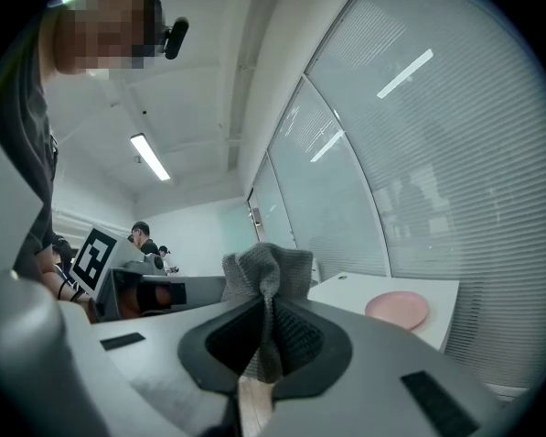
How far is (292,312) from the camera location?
75mm

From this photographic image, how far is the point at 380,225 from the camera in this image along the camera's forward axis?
68.1cm

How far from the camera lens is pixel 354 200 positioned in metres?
0.828

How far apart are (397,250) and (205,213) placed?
143.43 inches

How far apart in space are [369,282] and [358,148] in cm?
79.1

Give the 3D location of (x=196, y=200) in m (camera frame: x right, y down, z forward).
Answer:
(-2.003, -0.491, 3.333)

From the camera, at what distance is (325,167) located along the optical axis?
39.48 inches

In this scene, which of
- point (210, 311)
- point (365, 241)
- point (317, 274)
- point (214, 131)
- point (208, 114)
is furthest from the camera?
point (214, 131)

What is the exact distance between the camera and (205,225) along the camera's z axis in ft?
10.667

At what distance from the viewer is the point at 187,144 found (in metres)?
2.425

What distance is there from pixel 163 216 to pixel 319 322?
4.098m

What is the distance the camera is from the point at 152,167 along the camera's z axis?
187.0cm

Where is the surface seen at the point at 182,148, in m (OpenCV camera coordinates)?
(-1.888, -1.476, 2.440)

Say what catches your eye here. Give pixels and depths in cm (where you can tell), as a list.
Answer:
- grey knitted cloth (265, 266): 10.9 cm
- plate (398, 308)

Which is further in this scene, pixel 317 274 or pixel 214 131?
pixel 214 131

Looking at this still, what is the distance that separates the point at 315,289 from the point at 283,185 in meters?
1.246

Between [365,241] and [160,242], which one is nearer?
[365,241]

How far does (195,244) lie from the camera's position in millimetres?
3082
